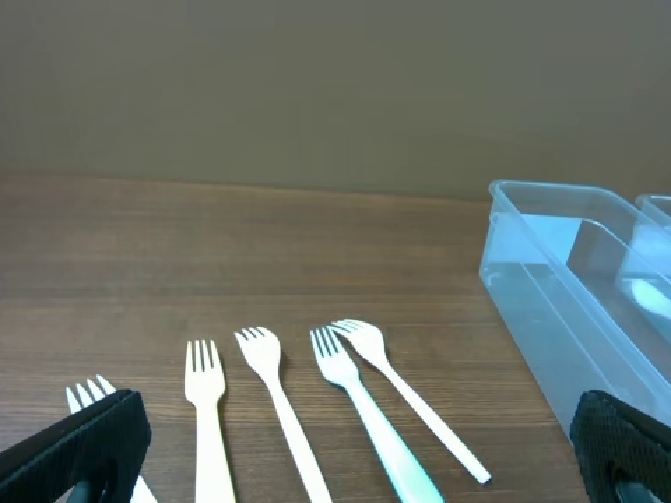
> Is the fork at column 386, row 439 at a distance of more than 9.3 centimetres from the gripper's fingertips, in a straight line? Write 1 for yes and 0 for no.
1
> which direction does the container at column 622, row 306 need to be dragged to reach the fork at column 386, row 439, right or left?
left
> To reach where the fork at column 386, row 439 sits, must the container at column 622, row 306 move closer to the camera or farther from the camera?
closer
